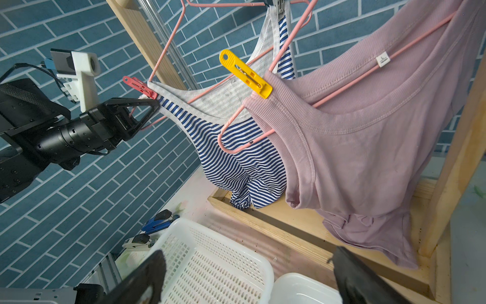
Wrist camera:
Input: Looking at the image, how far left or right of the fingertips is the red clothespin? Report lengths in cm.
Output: 18.9 left
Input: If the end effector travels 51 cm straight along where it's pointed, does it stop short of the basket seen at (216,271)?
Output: no
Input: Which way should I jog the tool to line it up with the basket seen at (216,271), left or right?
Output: left
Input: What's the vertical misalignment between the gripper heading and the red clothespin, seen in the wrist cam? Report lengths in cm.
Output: 6.2 up
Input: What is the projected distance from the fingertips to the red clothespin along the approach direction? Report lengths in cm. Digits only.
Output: 25.7
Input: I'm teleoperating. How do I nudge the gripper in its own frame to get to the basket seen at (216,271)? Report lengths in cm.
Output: 7.9 left, 37.3 down, 22.0 forward
